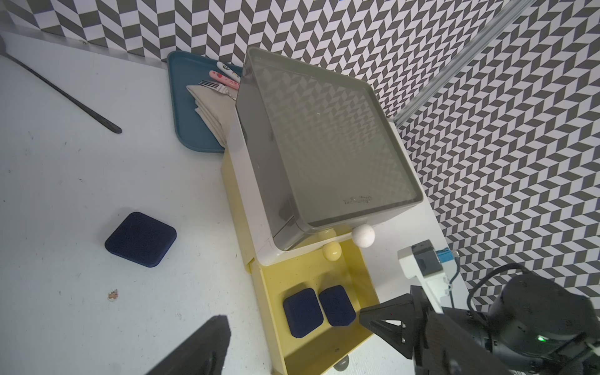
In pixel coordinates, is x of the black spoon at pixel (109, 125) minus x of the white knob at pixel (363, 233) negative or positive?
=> Negative.
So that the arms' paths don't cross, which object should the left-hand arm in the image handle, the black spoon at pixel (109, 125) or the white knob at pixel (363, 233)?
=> The black spoon.
